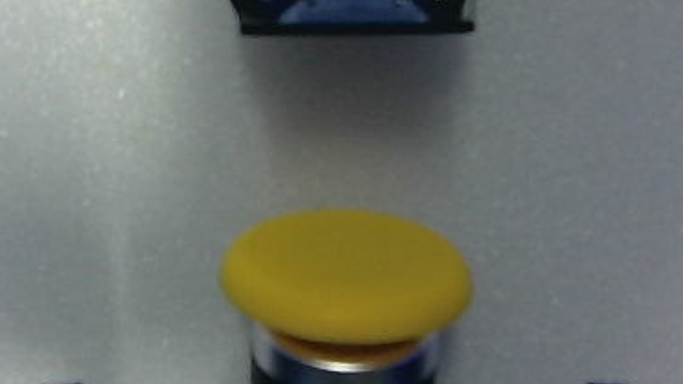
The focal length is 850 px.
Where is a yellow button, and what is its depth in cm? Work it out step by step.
Pixel: (327, 275)
Opposite edges: (221, 277), (470, 277)
Apparent size = 470 - 221 = 249 px
Actual size ≈ 4.0 cm
Distance from the camera = focal length × actual size / apparent size = 850 × 4.0 / 249 = 13.7 cm
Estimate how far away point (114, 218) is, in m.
0.15
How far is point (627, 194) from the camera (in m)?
0.15
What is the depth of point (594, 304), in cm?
15.6
